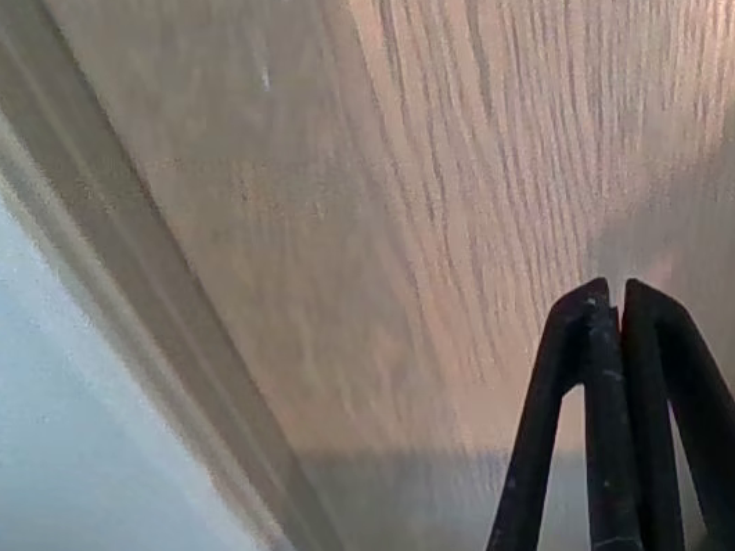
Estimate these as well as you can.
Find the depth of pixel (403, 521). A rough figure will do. 78 centimetres
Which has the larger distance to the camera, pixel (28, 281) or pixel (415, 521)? pixel (415, 521)
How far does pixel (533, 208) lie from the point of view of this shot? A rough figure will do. 48 centimetres
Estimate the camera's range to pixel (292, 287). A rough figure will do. 56 centimetres
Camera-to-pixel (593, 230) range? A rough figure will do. 49 centimetres
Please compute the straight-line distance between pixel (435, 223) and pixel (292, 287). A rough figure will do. 11 centimetres
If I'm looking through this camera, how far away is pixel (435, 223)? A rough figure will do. 50 centimetres
